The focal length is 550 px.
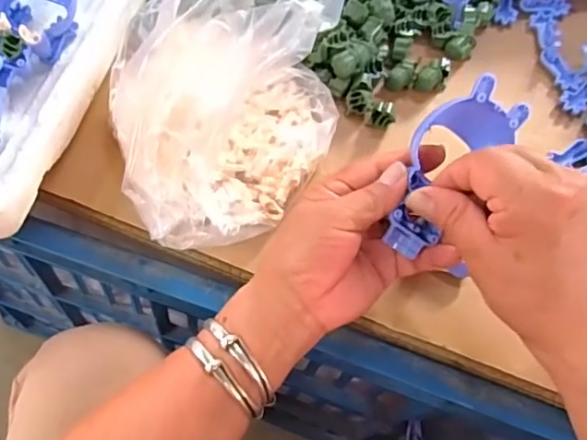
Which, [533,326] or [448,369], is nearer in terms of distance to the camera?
[533,326]

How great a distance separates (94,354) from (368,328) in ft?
0.598

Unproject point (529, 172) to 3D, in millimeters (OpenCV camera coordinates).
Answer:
(105, -20, 272)

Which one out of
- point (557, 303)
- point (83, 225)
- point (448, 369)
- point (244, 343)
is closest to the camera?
point (557, 303)

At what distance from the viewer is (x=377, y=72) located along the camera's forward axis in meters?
0.453

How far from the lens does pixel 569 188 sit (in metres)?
0.265

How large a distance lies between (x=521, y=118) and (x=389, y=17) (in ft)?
0.528

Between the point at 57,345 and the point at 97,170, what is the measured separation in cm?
12.9

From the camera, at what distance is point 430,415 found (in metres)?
0.508

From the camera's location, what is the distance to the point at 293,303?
0.307 meters

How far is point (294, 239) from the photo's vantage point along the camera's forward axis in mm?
317

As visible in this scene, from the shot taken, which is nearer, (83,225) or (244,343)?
(244,343)

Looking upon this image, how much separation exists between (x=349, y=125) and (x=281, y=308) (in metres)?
0.186

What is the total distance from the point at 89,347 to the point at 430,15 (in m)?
0.370

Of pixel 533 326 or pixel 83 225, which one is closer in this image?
pixel 533 326

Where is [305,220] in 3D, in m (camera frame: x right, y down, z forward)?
(0.004, 0.001, 0.321)

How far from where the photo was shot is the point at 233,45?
0.326m

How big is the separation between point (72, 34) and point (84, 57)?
2.3cm

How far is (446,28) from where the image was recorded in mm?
480

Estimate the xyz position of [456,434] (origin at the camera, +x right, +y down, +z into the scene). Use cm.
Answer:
(14.5, 19.8, 51.1)

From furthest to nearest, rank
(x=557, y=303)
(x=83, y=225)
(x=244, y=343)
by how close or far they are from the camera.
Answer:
(x=83, y=225), (x=244, y=343), (x=557, y=303)

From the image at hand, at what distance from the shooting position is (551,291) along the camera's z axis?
10.53 inches

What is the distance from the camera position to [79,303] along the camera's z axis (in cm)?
54.4
